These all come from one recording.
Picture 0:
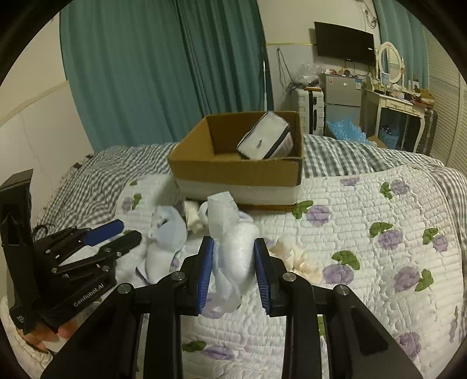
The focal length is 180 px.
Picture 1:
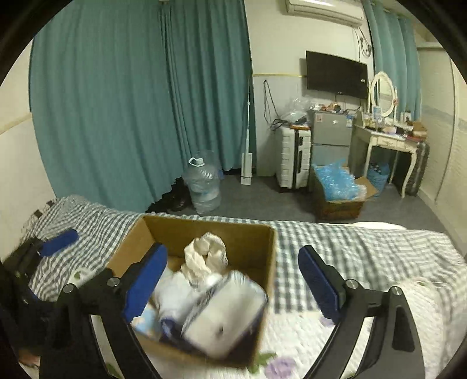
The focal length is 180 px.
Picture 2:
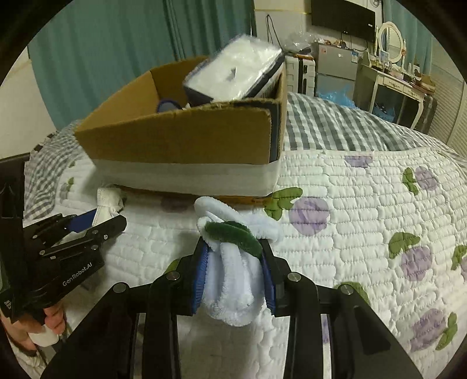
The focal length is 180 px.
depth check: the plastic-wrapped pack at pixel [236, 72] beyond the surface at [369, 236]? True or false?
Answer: False.
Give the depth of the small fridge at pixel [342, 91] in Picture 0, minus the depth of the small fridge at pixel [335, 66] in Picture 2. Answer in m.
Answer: 0.186 meters.
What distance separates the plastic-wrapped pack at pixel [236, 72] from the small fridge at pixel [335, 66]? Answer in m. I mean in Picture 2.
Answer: About 1.620 meters.
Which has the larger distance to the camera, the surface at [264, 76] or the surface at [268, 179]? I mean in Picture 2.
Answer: The surface at [268, 179].
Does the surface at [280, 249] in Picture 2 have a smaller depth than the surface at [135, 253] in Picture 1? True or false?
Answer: True.
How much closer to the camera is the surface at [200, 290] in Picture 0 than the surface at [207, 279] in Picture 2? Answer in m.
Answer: 0.021 meters.
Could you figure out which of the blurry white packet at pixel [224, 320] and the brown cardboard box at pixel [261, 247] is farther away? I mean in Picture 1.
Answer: The brown cardboard box.
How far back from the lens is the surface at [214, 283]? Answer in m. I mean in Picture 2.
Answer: About 0.089 meters.
